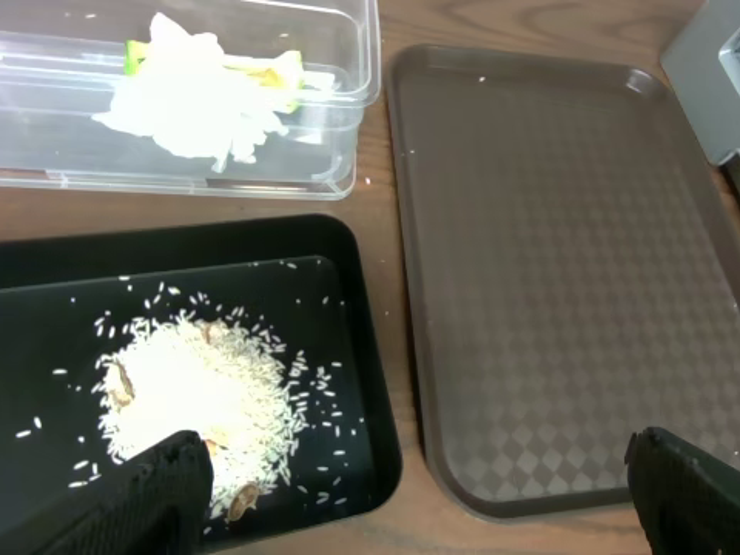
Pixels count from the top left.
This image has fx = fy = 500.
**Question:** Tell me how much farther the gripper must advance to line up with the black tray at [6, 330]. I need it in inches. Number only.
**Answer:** 7.2

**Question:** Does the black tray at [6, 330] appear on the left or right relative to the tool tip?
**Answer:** left

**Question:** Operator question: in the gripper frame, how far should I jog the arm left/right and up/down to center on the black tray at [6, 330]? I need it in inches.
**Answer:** left 9.7, then down 3.4

